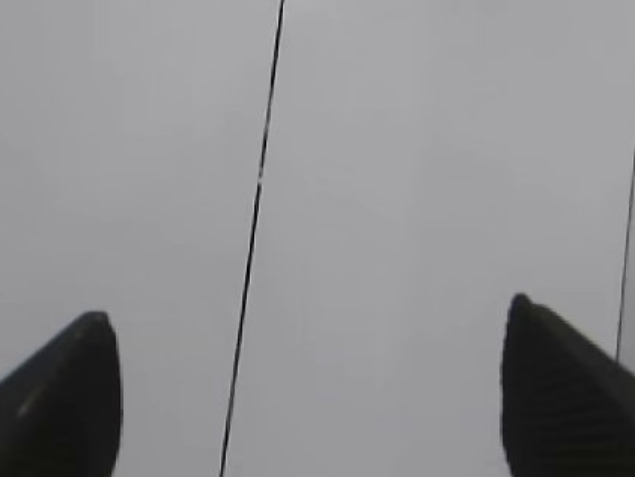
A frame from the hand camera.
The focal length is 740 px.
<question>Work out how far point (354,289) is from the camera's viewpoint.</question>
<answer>approximately 68.2 centimeters</answer>
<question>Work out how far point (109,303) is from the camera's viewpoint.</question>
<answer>approximately 63.1 centimeters</answer>
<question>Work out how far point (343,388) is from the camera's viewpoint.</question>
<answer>approximately 68.9 centimeters</answer>
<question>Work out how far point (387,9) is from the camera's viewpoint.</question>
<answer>approximately 66.0 centimeters</answer>
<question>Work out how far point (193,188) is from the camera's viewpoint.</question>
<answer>approximately 63.7 centimeters</answer>
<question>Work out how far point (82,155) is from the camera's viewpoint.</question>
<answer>approximately 61.4 centimeters</answer>
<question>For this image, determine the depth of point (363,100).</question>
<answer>approximately 66.4 centimeters</answer>
